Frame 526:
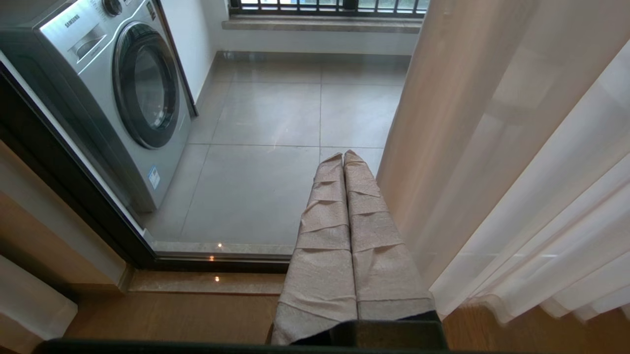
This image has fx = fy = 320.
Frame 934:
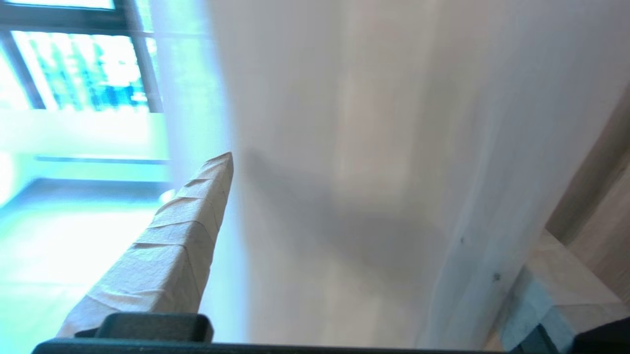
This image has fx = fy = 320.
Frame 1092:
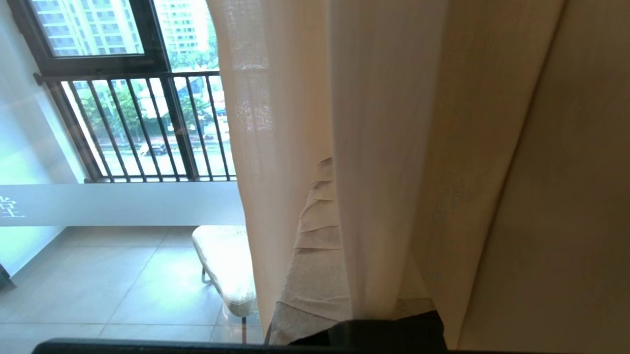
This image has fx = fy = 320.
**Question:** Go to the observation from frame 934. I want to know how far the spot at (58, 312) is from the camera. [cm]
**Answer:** That's 145.8 cm.

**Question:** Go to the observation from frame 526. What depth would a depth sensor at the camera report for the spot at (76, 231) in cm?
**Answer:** 94.1 cm.

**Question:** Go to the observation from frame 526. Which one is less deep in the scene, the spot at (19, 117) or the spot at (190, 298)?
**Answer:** the spot at (19, 117)

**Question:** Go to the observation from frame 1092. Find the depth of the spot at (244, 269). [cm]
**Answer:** About 128.3 cm from the camera.

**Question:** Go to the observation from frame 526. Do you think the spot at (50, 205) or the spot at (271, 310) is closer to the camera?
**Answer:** The spot at (50, 205) is nearer the lens.

